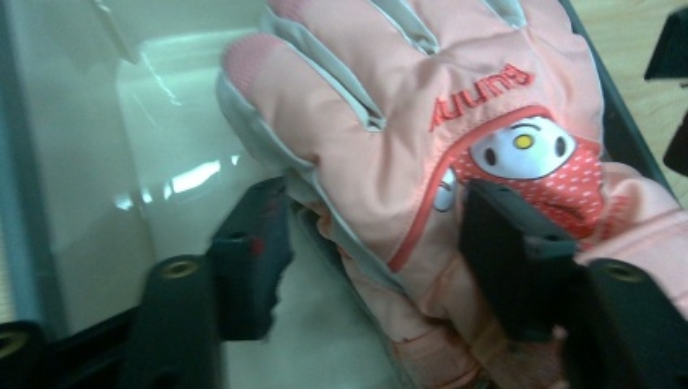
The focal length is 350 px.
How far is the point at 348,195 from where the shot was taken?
0.10 meters

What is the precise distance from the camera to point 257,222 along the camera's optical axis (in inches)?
2.93

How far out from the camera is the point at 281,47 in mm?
101

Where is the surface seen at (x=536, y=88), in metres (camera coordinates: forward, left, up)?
(0.096, -0.052, 0.029)

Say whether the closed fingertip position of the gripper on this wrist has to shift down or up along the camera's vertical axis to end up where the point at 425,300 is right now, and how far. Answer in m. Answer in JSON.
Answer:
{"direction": "down", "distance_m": 0.021}

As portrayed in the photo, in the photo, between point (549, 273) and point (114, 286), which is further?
point (114, 286)

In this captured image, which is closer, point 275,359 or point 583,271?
point 583,271

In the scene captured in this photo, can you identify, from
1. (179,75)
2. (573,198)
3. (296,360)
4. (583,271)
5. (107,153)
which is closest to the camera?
(583,271)

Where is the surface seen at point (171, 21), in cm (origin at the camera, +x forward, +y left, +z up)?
(17.4, 8.6, 8.6)

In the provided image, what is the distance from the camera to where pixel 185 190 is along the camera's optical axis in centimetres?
16.5

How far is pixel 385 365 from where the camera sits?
165 mm

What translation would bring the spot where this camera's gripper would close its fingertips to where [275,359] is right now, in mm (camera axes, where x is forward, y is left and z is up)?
(41, 40, -65)

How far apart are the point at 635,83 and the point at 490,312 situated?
0.979 feet

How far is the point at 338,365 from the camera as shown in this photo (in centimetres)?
16.1

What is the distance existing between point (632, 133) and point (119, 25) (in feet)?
0.72

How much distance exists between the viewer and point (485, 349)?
0.09m

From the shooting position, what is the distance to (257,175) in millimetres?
176

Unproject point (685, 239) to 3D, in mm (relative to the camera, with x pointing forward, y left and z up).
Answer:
(77, -75, -10)

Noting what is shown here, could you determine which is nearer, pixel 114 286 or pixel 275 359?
pixel 114 286

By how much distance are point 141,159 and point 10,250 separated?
9.7 centimetres

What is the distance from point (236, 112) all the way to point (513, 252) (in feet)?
0.26

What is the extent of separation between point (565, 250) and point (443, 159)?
0.131 ft

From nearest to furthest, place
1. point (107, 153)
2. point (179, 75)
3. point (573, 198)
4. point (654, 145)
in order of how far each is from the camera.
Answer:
point (573, 198) < point (107, 153) < point (179, 75) < point (654, 145)

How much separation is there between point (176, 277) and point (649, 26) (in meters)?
0.41

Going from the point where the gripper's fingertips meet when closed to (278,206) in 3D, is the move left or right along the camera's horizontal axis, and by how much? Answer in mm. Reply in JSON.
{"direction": "left", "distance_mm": 26}

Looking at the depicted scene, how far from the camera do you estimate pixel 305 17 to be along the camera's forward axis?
10.4 centimetres

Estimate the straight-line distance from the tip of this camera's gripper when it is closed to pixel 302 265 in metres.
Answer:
0.07
